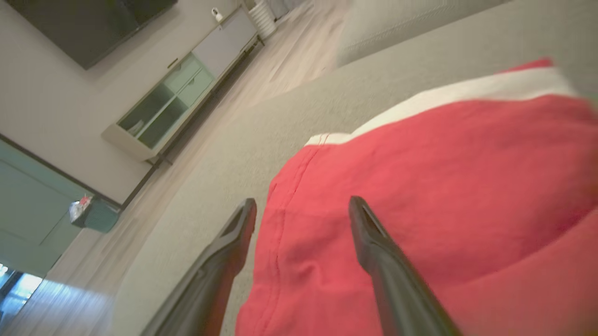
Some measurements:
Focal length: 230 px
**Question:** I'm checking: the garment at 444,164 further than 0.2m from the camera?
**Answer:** no

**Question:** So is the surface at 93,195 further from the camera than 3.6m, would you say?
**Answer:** no

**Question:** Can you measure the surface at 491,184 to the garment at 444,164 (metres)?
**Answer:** approximately 0.02m

